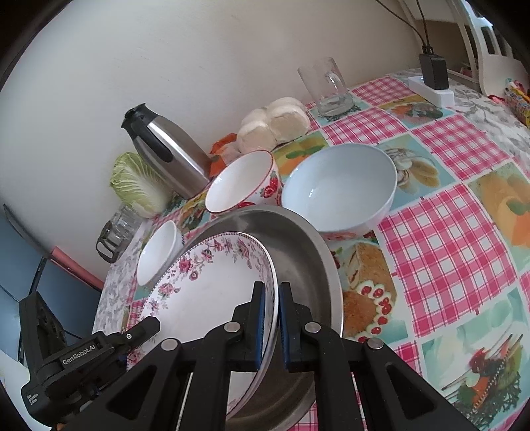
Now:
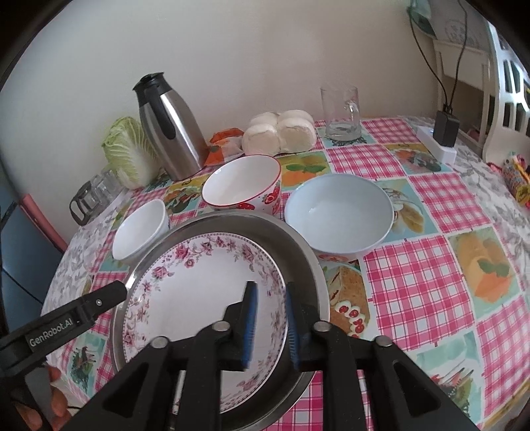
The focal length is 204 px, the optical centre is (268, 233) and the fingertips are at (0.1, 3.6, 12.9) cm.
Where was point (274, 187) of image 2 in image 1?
[270, 179]
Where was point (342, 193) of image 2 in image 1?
[339, 165]
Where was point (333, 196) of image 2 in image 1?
[332, 171]
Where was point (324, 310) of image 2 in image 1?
[336, 299]
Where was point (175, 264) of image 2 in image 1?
[180, 279]
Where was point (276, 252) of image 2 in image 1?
[286, 242]
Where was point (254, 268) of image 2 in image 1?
[251, 263]
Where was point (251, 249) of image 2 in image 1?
[245, 242]
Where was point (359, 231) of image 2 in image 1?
[364, 200]
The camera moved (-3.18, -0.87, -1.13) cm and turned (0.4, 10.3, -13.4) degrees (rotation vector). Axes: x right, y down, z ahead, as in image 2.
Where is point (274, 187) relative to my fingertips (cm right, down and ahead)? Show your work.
In image 1: (270, 179)
Lens distortion: small
Corrected for the turn = (270, 179) rotated by (-0.4, -10.3, 13.4) degrees = (246, 178)
Shift in x = 246 - 274 = -28 px
Pixels from centre = 246 - 268 = -22 px
Depth = (focal length * move right - pixels from centre * move ahead) / shift = (204 * (-3.18) - (-22) * (-1.13)) / (-28) = (-648.72 - 24.86) / (-28) = -673.58 / (-28) = 24.1 cm
Right of the camera ~ 0.7 cm
Down from the camera ~ -5.6 cm
From the fingertips = (right, down, depth) - fingertips = (0.7, -5.6, 24.1) - (0.1, 3.6, 12.9) = (0.6, -9.2, 11.2) cm
Would closing now pinch that exact spot? no
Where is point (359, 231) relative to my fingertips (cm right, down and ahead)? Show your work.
In image 1: (364, 200)
Lens distortion: too large to triangulate
Depth by eye ~ 20.4 cm
Right of the camera ~ 9.8 cm
Down from the camera ~ -0.2 cm
From the fingertips = (right, down, depth) - fingertips = (9.8, -0.2, 20.4) - (0.1, 3.6, 12.9) = (9.7, -3.8, 7.5) cm
Would closing now pinch that exact spot? no
